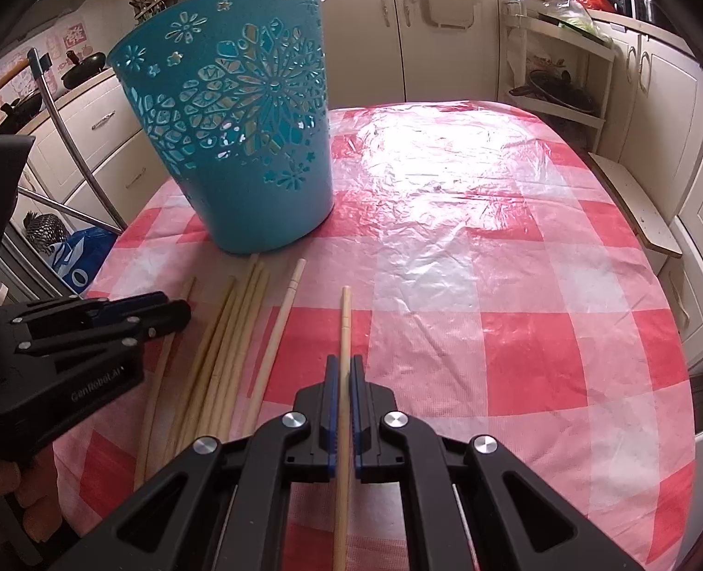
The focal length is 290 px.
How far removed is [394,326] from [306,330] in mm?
45

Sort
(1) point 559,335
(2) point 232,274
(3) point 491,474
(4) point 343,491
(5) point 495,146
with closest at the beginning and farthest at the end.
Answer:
(3) point 491,474
(4) point 343,491
(1) point 559,335
(2) point 232,274
(5) point 495,146

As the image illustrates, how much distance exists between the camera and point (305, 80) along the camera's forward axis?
0.384 ft

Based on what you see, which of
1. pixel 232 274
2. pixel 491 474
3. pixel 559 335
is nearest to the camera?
pixel 491 474

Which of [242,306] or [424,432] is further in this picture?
[242,306]

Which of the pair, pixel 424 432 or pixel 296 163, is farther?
pixel 296 163

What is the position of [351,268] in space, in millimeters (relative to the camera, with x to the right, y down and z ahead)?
(0, -10, 166)

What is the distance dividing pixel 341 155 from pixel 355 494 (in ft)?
0.865

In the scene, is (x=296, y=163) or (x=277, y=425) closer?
(x=277, y=425)

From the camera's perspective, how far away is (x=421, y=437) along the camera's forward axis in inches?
2.68

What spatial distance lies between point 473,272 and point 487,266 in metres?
0.011

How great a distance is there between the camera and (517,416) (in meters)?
0.100

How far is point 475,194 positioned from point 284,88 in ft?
0.500

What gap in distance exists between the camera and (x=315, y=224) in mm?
186

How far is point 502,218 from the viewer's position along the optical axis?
0.573ft

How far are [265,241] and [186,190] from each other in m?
0.061

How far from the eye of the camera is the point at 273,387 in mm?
127

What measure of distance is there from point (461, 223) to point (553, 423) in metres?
0.134

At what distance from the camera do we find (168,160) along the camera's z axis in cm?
12.4

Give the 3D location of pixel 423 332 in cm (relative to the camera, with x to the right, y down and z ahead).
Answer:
(3.5, 2.3, 13.5)

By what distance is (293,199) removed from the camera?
0.529 ft

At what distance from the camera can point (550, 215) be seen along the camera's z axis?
0.170 metres

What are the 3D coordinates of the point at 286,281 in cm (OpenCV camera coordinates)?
(-3.9, -0.3, 16.8)
